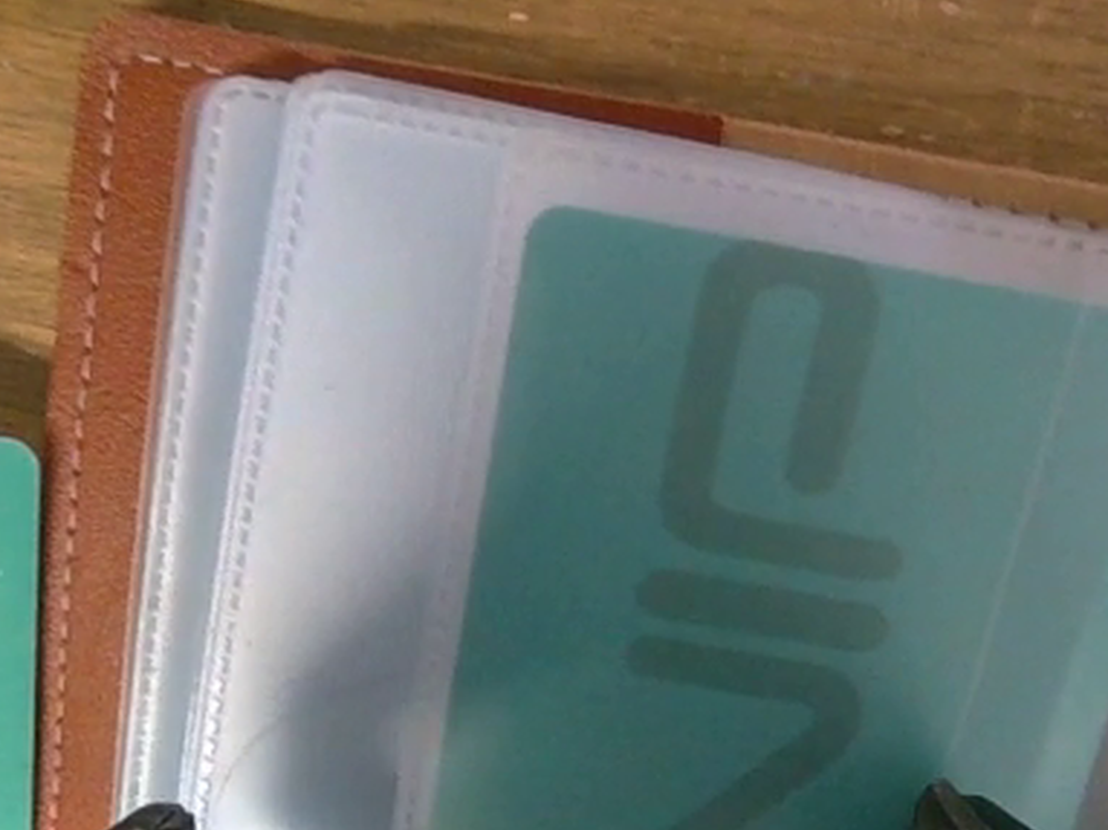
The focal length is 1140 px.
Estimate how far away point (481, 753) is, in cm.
10.0
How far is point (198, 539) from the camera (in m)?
0.103
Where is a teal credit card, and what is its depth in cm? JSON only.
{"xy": [828, 516], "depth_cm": 9.2}
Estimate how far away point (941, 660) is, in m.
0.095
